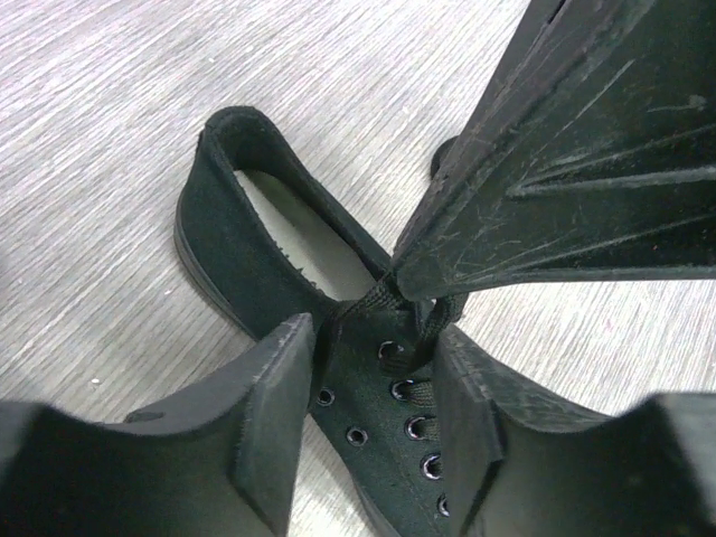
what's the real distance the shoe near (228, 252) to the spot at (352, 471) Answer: about 97 millimeters
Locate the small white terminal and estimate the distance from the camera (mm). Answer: I can't answer that: there isn't a small white terminal in the photo.
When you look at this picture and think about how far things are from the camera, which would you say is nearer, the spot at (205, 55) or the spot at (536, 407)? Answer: the spot at (536, 407)
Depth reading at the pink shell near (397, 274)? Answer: This photo doesn't show any pink shell.
